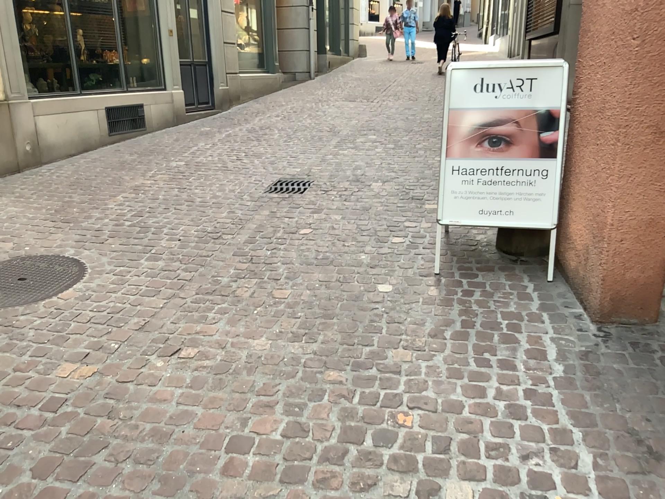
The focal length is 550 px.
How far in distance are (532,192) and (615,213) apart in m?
0.60

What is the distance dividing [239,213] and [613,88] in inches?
109

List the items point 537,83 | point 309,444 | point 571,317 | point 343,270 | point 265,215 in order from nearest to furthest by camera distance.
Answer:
1. point 309,444
2. point 571,317
3. point 537,83
4. point 343,270
5. point 265,215

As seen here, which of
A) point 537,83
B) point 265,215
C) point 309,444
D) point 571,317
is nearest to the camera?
point 309,444

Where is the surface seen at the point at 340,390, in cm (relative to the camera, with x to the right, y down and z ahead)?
(5, 56, 223)

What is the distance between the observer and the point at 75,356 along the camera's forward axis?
2574 mm

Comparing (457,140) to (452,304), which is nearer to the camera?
(452,304)

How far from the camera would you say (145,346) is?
2.63 meters

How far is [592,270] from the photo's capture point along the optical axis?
261cm

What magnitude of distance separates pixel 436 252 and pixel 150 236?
199cm

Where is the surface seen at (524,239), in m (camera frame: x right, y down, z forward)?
(1.20, -0.06, 3.35)

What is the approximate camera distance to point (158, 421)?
7.00 feet

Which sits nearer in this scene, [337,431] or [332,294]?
[337,431]

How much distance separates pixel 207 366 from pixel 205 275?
97 centimetres

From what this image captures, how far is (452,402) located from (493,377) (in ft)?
0.81

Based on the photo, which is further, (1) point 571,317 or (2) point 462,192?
(2) point 462,192

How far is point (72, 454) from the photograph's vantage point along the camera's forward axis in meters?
1.99

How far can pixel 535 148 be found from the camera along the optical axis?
2955 mm

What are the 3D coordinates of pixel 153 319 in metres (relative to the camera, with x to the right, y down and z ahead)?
(-0.89, 0.36, 2.86)

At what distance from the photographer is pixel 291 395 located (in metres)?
2.22

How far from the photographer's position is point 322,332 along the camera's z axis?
8.66 feet

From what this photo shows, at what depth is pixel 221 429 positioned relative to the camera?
6.78 feet

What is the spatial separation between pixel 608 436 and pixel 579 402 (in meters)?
0.18
